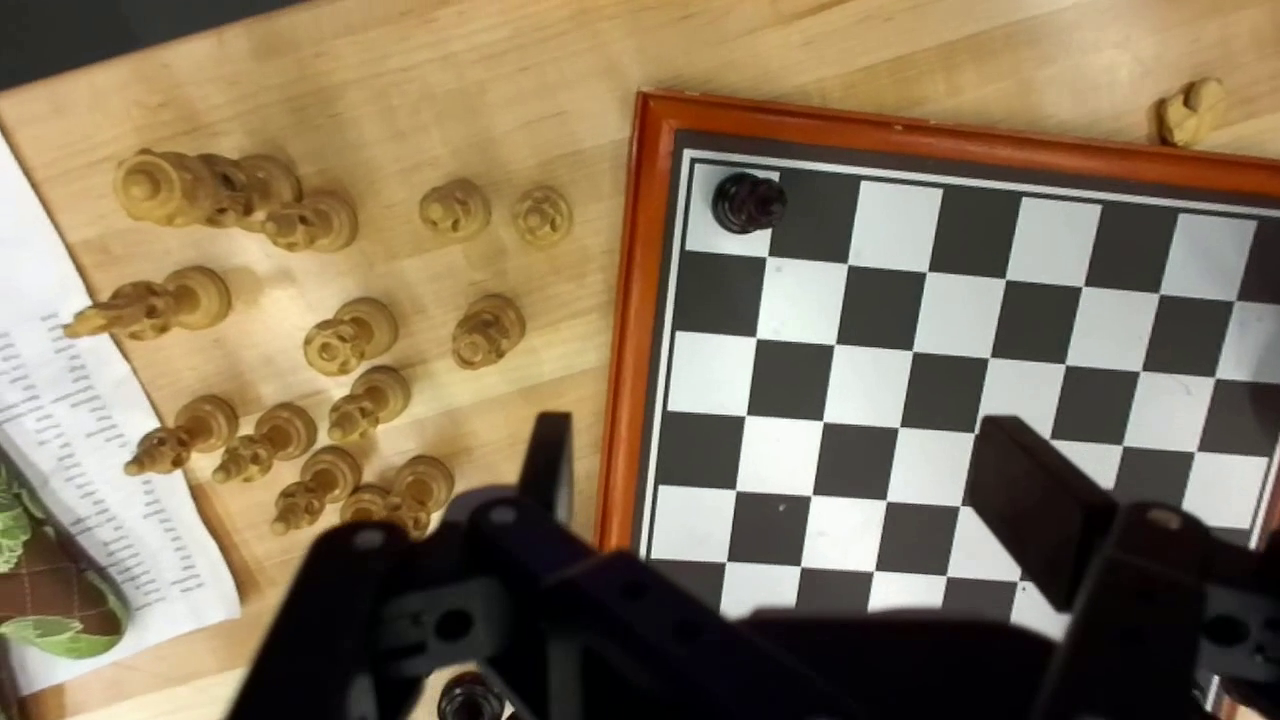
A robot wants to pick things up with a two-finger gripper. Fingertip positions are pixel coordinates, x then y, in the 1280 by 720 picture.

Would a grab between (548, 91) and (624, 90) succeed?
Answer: No

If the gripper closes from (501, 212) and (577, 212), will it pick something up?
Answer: Yes

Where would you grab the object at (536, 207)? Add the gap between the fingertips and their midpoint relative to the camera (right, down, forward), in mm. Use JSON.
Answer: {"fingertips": [[538, 262], [541, 169]], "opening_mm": 42, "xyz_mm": [-46, -66, 335]}

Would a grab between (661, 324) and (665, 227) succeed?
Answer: No

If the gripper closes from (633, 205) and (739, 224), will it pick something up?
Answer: No

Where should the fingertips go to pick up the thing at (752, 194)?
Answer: [[750, 252], [754, 152]]

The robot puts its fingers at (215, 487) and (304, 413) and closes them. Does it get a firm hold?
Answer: Yes

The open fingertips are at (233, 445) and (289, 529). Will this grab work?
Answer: No

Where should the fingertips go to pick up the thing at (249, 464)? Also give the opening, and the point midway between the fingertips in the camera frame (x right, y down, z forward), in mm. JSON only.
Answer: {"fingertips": [[219, 423], [296, 480]], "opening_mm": 42, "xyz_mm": [-176, 42, 338]}

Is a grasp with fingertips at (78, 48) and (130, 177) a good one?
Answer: No

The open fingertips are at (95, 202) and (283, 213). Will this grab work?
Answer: Yes

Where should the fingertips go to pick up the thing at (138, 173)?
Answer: [[185, 126], [191, 253]]

